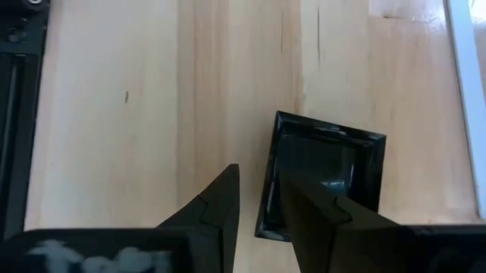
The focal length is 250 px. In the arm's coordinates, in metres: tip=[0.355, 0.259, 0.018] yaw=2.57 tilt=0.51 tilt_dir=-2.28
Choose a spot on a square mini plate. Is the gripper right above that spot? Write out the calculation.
Square mini plate: at (333, 158)
Going straight down, the gripper lands at: (260, 176)
Gap right in the image ≈ 0.040 m
Gap up in the image ≈ 0.009 m
Image right, in the arm's axes = (cos(yaw), sin(yaw)) = (cos(2.57), sin(2.57)) = (-0.841, 0.541)
Image up, in the arm's axes = (-sin(yaw), cos(yaw)) = (-0.541, -0.841)
Move = gap right × image right + gap up × image up = 0.040 × (-0.841, 0.541) + 0.009 × (-0.541, -0.841) = (-0.039, 0.014) m
Goal = tip + move = (0.355, 0.259) + (-0.039, 0.014) = (0.316, 0.273) m
Distance to move = √((-0.039)² + 0.014²) = 0.041 m
Lined up (within 0.02 m)? 0.041 ≥ 0.02, so no
